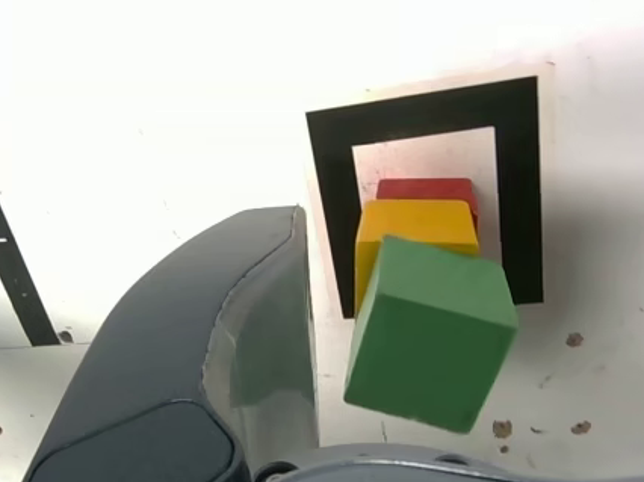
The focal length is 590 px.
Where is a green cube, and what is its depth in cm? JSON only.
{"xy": [434, 333], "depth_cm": 16.8}
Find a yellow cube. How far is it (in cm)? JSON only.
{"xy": [442, 224], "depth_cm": 20.7}
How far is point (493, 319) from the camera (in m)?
0.163
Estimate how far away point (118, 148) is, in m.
0.285
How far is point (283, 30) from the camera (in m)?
0.249
